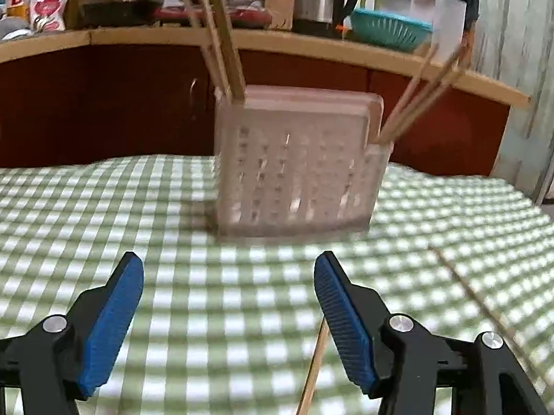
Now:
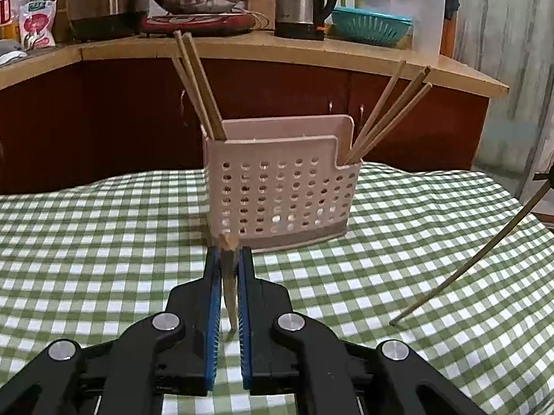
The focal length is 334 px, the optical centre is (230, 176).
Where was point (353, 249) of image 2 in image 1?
[377, 247]
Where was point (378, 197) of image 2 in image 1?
[400, 197]
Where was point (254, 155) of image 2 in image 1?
[277, 124]
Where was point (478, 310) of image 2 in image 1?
[514, 318]
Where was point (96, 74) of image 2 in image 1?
[104, 59]
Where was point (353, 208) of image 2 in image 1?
[376, 205]
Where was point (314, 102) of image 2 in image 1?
hidden
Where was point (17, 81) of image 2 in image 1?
[21, 55]
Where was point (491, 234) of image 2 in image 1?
[520, 242]
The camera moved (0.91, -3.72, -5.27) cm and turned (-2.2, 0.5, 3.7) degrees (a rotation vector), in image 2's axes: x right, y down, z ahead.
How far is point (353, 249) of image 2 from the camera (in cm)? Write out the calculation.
In image 1: (377, 247)
Lens distortion: too large to triangulate
Depth ≈ 39.6 cm
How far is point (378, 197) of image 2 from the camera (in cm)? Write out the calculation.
In image 1: (400, 197)
Lens distortion: too large to triangulate
Depth ≈ 50.3 cm
